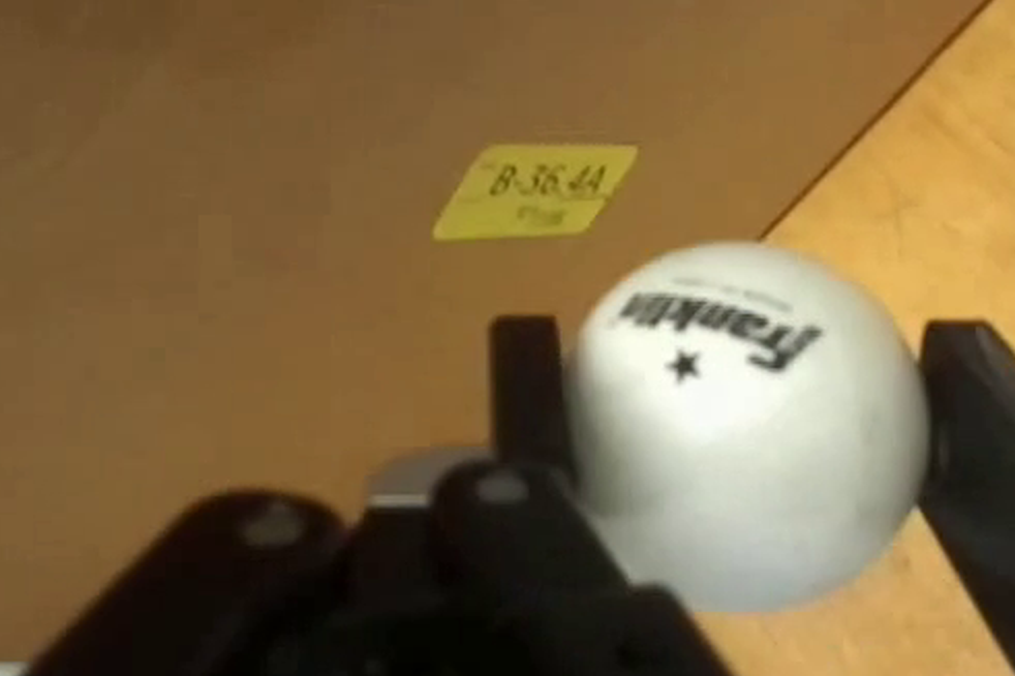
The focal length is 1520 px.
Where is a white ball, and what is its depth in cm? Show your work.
Pixel: (743, 381)
Edges: (724, 245), (775, 605)
Span in pixels = sqrt((775 - 724)^2 + (605 - 245)^2) = 364 px
True span ≈ 3.8 cm
Depth = focal length * true span / span in pixels = 1520 * 3.8 / 364 = 15.9 cm
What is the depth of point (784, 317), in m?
0.154
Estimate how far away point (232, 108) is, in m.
0.247
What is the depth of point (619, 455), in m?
0.153
